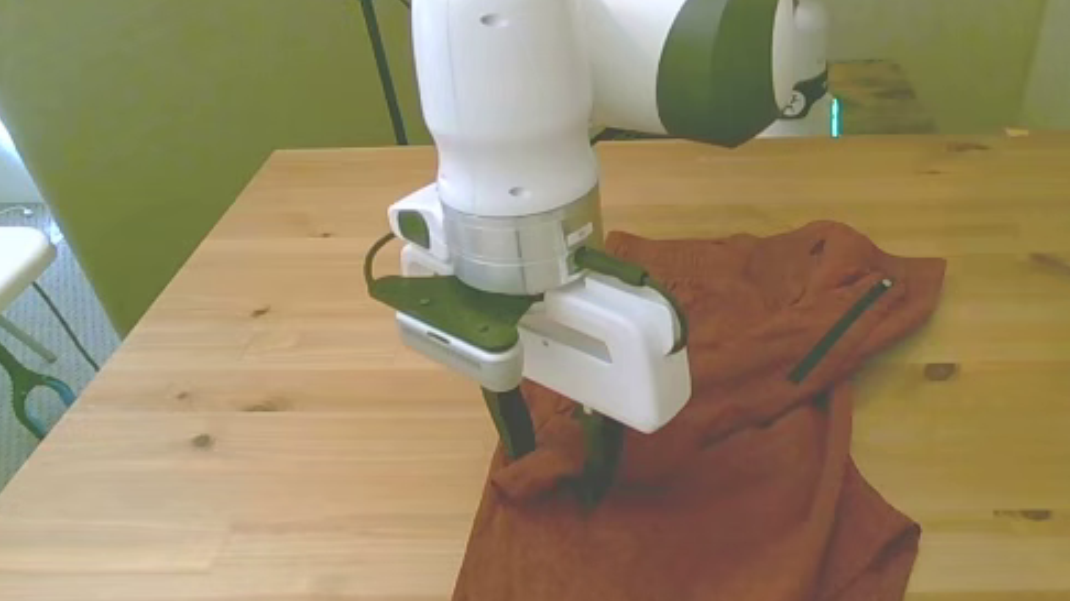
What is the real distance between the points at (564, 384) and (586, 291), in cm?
6.7
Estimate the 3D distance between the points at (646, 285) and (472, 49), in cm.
14.3
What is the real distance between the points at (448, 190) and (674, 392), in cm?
16.1
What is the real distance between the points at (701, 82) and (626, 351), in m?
0.143
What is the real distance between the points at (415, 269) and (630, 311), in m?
0.169
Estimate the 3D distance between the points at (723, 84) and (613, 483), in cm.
26.7
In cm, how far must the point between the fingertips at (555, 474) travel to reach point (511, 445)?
3.6
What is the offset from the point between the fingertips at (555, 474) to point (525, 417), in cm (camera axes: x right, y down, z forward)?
-2.2, -3.4, 1.4
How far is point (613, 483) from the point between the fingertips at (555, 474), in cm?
4.6
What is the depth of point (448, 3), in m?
0.397
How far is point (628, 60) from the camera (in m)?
0.463
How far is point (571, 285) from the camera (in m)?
0.467
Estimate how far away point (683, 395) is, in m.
0.477
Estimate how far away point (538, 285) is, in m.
0.458
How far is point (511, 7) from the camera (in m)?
0.395
